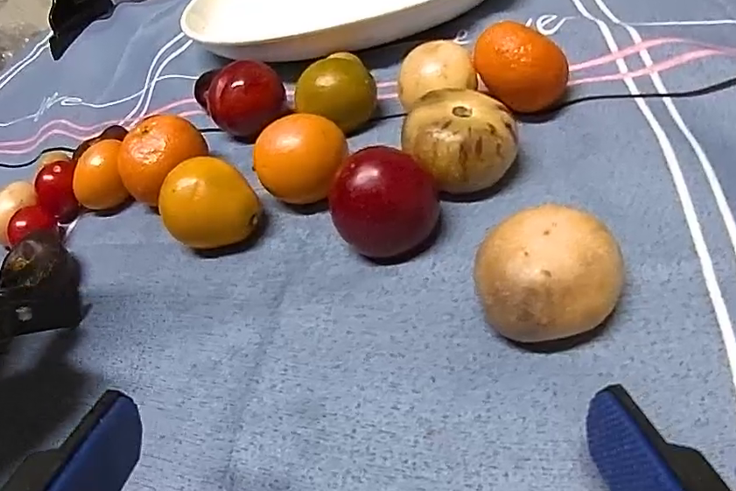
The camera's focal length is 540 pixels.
Input: Tell me the distance between the dark fruit at <54, 179> and the glossy dark-red round fruit at <384, 207>. I need it in millimeters. Just the number.
Output: 200
Input: Before the grasp: does the glossy dark-red round fruit at <384, 207> fit within a 60 mm grip aperture?
Output: Yes.
Input: Which is closer to where the photo was taken from, the glossy dark-red round fruit at <384, 207> or the dark fruit at <54, 179>?
Output: glossy dark-red round fruit
